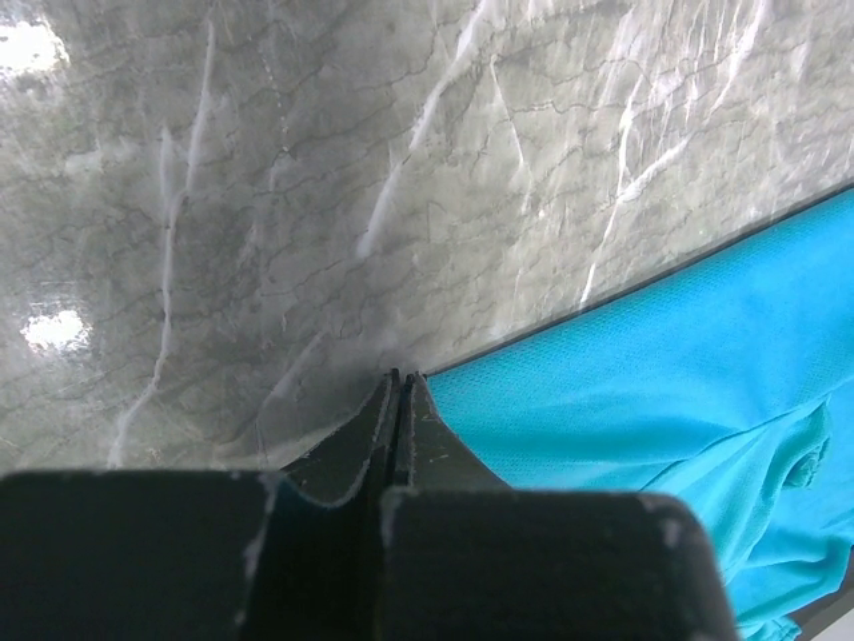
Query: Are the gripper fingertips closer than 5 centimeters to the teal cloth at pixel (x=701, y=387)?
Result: Nope
